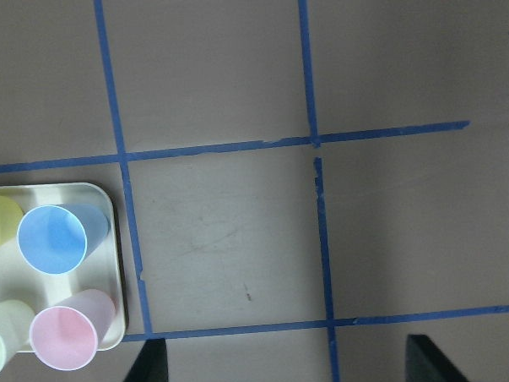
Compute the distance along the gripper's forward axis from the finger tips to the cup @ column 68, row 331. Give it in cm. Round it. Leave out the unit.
28
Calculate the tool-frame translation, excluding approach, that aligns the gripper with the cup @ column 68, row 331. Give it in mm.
left: 227, then down: 121
